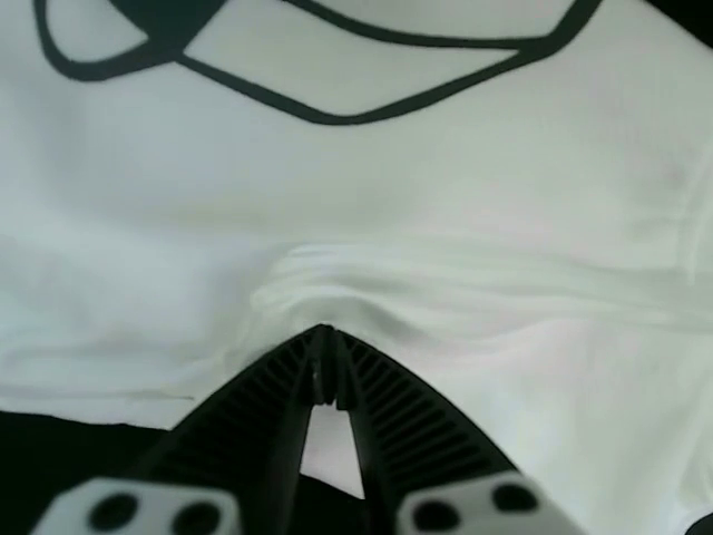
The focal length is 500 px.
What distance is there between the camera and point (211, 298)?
13.1 centimetres

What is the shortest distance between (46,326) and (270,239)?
0.199ft

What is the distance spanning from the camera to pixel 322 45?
4.69 inches

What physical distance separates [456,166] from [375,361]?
5.4 centimetres

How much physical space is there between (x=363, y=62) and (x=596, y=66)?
5.5 cm

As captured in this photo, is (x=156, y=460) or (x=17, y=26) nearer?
(x=156, y=460)

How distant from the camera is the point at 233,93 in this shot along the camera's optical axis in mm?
127

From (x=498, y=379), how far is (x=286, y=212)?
7.2 cm

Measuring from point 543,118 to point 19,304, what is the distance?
138 millimetres

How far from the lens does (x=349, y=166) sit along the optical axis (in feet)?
0.430

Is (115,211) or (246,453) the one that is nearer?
(246,453)

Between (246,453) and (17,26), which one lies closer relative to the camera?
(246,453)

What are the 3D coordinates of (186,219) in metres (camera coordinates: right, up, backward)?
(-0.042, 0.010, -0.129)

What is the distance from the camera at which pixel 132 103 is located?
0.412 ft

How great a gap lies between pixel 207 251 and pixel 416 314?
0.185ft

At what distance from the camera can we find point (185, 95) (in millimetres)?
126

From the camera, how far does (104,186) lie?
126 millimetres

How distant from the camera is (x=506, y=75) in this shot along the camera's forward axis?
12.1cm

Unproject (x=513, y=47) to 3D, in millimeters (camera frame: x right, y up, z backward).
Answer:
(38, 50, -119)

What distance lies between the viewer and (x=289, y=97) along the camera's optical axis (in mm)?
125

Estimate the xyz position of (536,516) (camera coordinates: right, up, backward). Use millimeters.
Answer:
(28, -39, -77)
